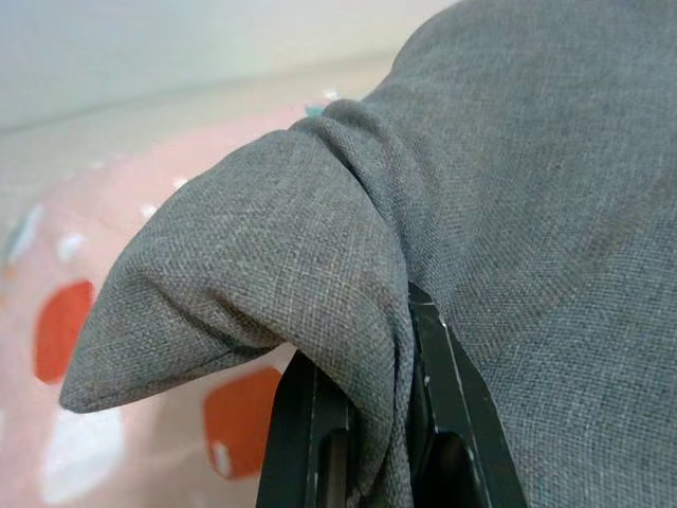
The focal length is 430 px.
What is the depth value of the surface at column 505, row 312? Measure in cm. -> Approximately 9.9 cm.
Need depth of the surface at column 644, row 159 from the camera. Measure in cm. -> 11.3 cm, roughly.
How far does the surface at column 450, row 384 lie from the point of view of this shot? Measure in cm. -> I'd estimate 6.9 cm.
